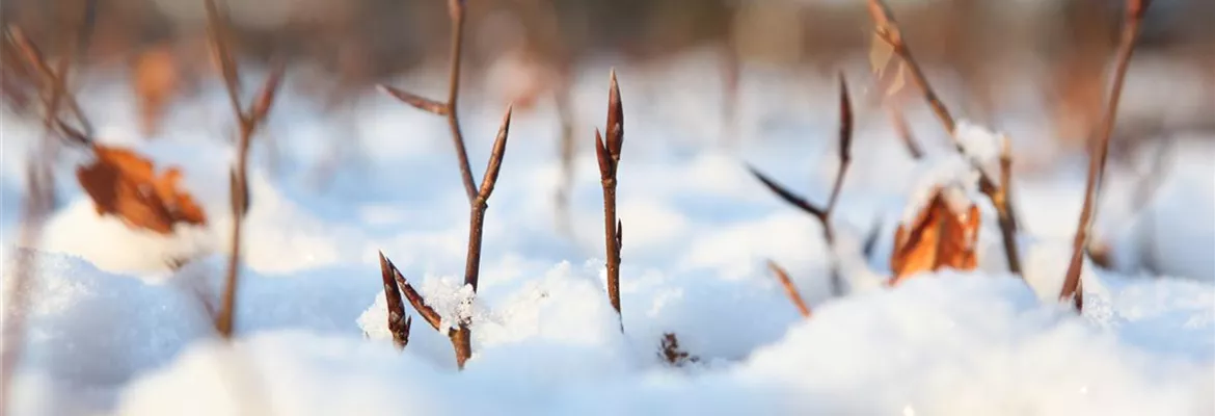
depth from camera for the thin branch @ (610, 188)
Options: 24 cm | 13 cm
24 cm
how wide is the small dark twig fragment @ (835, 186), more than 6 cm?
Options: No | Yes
No
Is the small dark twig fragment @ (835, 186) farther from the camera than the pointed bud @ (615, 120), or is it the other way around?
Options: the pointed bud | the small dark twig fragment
the small dark twig fragment
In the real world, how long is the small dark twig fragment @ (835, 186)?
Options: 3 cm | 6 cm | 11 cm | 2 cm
6 cm
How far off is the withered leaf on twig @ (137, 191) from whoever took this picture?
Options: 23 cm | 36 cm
36 cm
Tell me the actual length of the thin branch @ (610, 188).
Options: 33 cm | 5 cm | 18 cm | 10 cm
5 cm
